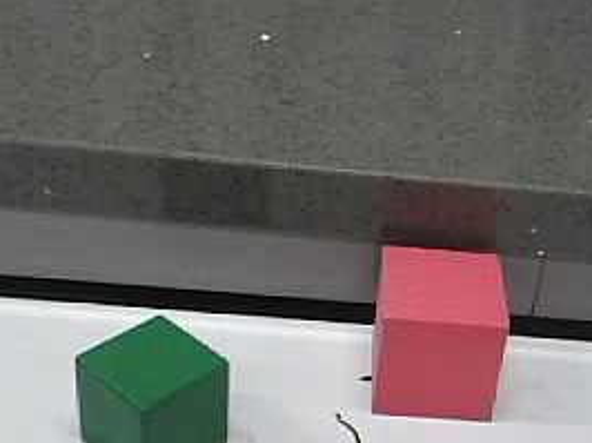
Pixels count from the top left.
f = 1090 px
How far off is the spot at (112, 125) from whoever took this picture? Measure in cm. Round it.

56 cm

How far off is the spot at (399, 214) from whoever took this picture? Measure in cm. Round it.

55 cm

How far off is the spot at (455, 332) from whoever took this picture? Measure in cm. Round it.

49 cm

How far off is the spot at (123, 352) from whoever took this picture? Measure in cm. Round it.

48 cm

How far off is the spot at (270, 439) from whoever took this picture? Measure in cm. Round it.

51 cm

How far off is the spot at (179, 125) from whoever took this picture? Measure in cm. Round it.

56 cm

